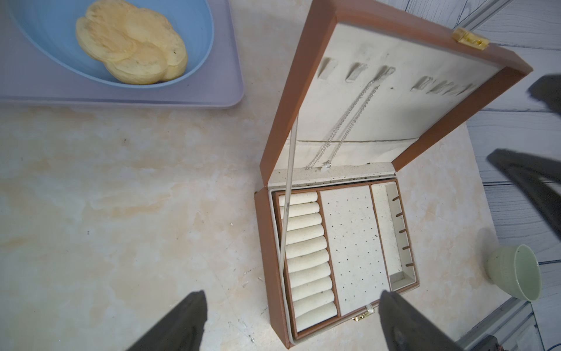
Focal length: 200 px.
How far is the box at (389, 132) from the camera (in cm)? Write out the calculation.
Physical span: about 27.2 cm
Edge pixels: (322, 330), (427, 21)
Span in the image = sqrt((427 - 322)^2 + (330 - 21)^2) = 326 px
Depth = focal length * physical span / span in the image = 200 * 27.2 / 326 = 16.7 cm
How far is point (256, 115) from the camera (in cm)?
30.5
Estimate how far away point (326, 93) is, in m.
0.152
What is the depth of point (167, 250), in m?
0.232
